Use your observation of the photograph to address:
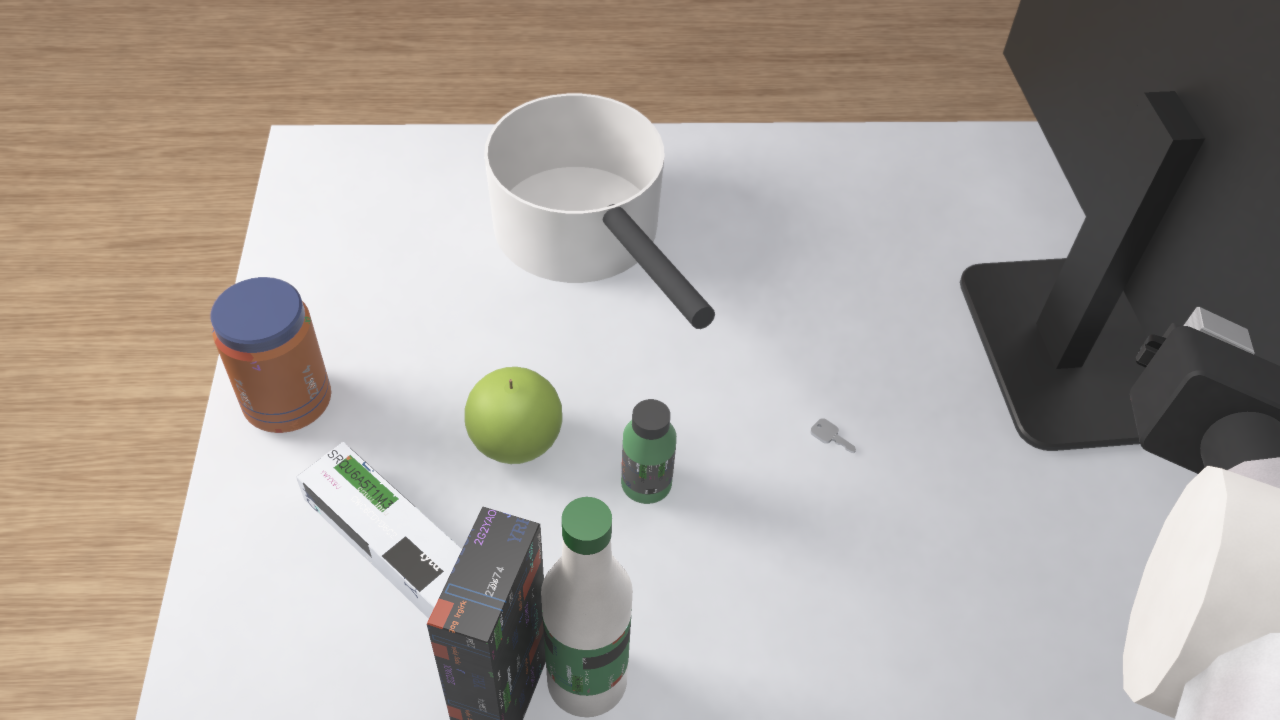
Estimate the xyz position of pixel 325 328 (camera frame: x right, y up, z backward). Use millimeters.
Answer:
(-291, 29, -1062)

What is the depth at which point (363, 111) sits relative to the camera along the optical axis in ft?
7.855

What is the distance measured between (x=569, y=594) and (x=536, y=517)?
9.06 inches

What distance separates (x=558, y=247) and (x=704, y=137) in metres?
0.269

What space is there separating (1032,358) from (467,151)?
61.0 centimetres

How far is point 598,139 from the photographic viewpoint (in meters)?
1.175

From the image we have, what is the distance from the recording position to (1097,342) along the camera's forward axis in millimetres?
1071

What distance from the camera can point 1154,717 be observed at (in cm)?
85.5

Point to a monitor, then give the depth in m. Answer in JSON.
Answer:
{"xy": [1149, 208], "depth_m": 0.894}

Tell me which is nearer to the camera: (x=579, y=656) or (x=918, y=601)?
(x=579, y=656)

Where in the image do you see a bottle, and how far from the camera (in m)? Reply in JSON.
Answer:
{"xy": [648, 453], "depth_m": 0.901}

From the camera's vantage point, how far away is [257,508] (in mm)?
940

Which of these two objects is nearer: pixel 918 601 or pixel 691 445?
pixel 918 601

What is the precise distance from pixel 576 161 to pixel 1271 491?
2.814ft

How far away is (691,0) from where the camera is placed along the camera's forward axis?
2684 millimetres

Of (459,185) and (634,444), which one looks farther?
(459,185)

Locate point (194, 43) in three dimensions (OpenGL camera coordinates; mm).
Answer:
(-976, 694, -2517)

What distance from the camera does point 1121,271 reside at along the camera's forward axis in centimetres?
95.0

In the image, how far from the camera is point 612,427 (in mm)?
1003
